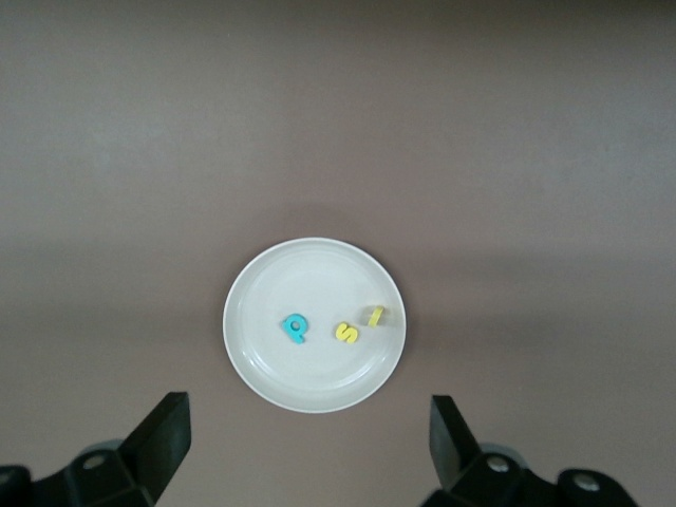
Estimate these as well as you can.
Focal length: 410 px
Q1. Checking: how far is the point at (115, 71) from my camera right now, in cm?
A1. Depth: 42.8cm.

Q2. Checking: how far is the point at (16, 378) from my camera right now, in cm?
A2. Depth: 48.2cm.

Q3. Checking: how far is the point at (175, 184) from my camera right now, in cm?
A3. Depth: 44.6cm.

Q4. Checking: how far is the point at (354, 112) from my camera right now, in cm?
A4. Depth: 43.3cm.

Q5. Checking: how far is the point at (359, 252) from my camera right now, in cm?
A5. Depth: 43.6cm.

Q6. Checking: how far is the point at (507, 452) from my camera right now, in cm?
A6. Depth: 49.3cm.

